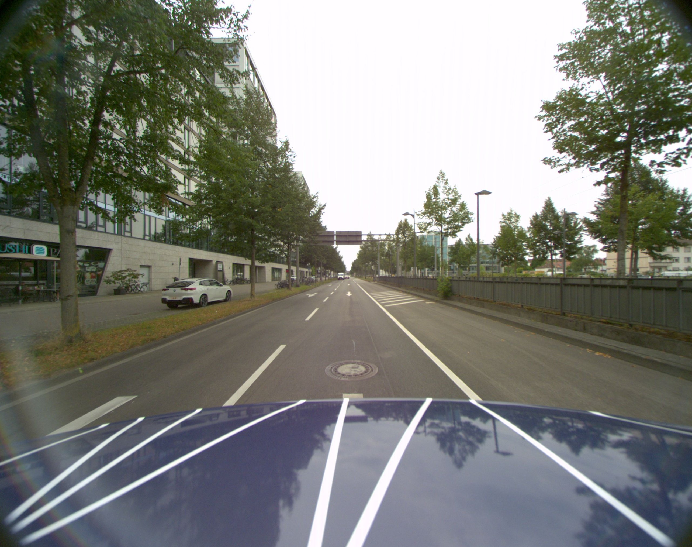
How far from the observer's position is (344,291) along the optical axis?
2445 centimetres

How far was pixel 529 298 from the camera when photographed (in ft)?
23.3

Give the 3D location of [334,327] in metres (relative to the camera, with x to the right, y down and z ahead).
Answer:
(-0.38, 1.73, 7.80)

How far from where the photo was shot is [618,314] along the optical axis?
4771 millimetres

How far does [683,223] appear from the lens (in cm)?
2259

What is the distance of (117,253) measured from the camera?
795 inches

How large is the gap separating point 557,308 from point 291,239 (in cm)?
2143

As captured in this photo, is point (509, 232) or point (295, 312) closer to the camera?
point (295, 312)

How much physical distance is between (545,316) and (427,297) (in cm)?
797

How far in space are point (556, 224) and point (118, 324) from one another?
143 feet

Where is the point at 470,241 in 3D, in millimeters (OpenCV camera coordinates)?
(17737, -4601, 34944)

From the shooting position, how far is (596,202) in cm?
2530

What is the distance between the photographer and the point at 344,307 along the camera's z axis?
39.4 ft

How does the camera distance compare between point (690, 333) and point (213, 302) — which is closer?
point (690, 333)

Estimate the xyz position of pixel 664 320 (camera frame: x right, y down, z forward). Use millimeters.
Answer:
(5284, 780, 4036)

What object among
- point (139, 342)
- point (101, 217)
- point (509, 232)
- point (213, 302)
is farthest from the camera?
point (509, 232)

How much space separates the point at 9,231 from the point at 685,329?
26.3m

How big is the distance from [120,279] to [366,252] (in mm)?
41639

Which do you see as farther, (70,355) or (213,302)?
(213,302)

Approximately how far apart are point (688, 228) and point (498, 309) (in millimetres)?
28376

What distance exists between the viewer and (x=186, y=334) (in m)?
6.98

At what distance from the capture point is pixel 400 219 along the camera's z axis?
25383mm

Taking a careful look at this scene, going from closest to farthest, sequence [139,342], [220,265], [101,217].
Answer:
1. [139,342]
2. [101,217]
3. [220,265]
